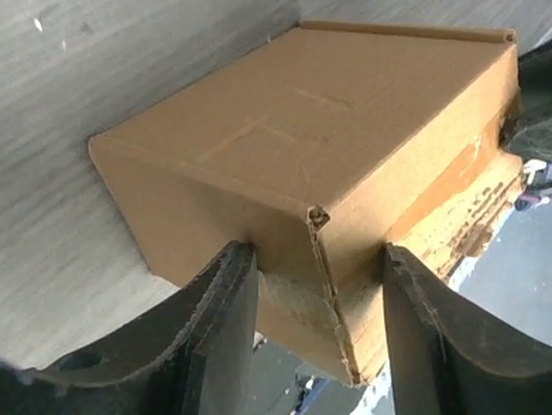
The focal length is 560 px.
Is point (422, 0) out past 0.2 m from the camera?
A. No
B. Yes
B.
